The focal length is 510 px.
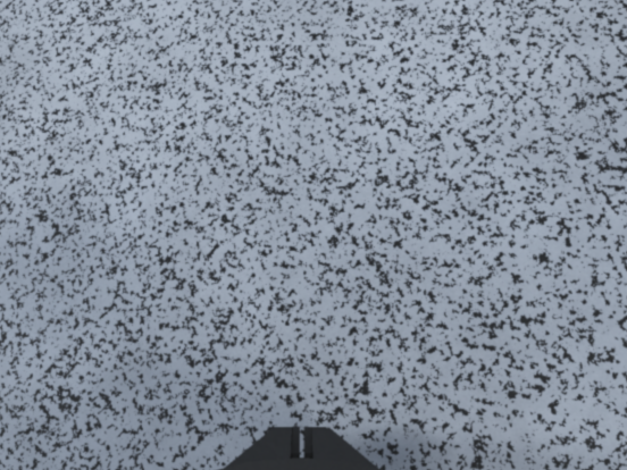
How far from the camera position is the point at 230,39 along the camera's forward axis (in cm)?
20.6

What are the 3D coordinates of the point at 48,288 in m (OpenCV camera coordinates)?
(-0.101, 0.021, 0.193)

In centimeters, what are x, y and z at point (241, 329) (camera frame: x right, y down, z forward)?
(-2.5, 3.3, 17.7)

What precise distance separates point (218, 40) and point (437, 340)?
144 millimetres

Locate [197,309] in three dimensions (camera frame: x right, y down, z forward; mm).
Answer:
(-41, 26, 181)

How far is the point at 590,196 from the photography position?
0.553 feet

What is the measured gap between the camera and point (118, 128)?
0.205 meters

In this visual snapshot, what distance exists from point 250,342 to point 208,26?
0.130 m

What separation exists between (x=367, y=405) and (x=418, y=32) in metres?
0.135

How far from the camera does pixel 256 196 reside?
18.8 centimetres

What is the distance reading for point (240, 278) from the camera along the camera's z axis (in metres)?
0.181

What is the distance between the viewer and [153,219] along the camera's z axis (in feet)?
0.632

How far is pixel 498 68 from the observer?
18.4 centimetres

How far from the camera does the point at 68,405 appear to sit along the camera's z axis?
0.181 meters

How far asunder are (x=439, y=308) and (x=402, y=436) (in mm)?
41

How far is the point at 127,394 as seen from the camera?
0.584 ft
